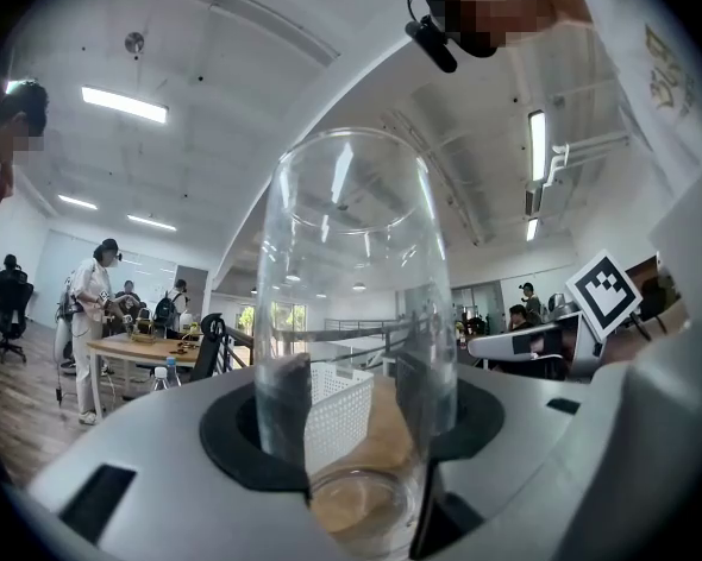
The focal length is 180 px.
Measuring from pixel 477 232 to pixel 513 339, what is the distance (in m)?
5.711

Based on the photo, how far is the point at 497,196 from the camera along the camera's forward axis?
2.937 m

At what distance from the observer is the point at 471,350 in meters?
0.176

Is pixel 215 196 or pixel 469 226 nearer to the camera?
pixel 215 196

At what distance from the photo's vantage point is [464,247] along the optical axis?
5473mm

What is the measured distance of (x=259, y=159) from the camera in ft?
8.248

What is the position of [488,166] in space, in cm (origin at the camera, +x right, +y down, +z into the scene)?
(234.5, -191.1, 226.4)

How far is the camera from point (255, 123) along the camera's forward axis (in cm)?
184.0

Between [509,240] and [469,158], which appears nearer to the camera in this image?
[469,158]

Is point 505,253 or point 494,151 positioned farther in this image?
point 505,253

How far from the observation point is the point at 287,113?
5.838 ft

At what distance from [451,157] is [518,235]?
4023 mm

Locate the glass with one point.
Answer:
(357, 327)

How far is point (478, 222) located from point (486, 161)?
7.329 ft

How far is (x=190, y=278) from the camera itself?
403.0 centimetres

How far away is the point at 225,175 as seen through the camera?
2.711 meters

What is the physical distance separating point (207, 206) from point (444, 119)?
504.0 cm

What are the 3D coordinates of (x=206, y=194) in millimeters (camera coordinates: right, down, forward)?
(-3221, -1874, 3100)
